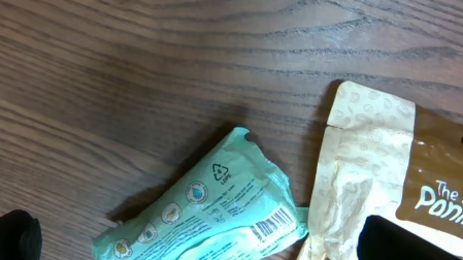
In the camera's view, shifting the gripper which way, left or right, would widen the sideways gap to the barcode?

left

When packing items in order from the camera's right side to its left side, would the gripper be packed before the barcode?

no

